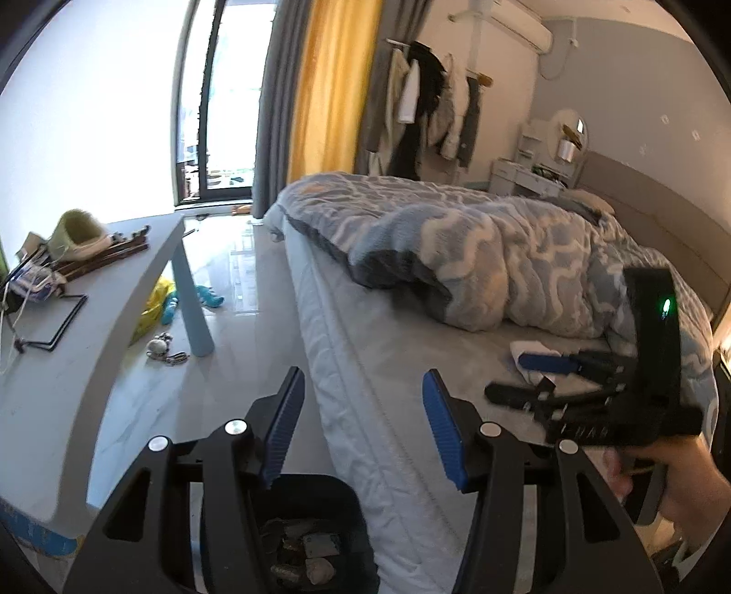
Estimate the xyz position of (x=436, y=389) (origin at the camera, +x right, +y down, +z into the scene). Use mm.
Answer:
(28, 33, 101)

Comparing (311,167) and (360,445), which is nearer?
(360,445)

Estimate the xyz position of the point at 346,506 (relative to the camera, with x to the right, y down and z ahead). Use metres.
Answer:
(-0.026, 0.303, 0.337)

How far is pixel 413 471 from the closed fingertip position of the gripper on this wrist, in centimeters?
15.3

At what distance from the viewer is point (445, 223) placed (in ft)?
1.012

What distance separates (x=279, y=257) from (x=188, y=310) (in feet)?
2.376

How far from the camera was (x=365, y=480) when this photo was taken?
272mm

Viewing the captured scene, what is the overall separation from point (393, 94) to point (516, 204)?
1.399 m

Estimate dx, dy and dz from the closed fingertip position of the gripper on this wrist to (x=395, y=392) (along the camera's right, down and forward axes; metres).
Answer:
(0.034, 0.061, 0.157)

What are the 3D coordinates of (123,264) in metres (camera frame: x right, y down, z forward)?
(-0.440, -0.070, 0.371)

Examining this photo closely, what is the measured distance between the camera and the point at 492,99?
174.1cm

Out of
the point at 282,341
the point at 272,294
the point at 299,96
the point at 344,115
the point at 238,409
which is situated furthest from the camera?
the point at 344,115

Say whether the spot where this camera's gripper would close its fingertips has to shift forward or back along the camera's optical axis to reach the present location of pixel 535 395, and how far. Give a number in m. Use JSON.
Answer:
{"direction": "forward", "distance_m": 0.022}

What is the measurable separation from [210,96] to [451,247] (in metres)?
2.199

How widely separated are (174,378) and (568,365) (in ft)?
3.066

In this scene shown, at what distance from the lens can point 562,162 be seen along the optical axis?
5.554 ft

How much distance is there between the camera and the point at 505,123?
6.268 feet

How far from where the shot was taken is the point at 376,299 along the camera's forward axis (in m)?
0.408

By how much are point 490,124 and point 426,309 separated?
238.6cm

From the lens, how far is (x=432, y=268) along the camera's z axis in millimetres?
309

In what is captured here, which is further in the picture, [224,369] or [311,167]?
[311,167]

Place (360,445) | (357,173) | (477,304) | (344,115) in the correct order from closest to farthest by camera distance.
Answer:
(360,445) → (477,304) → (344,115) → (357,173)

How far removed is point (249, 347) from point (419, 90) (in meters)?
1.709

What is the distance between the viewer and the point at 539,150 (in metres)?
1.893

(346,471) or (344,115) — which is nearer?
(346,471)

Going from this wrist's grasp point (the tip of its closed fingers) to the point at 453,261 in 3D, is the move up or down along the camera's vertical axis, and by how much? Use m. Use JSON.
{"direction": "up", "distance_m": 0.080}

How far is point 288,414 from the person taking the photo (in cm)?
9.2
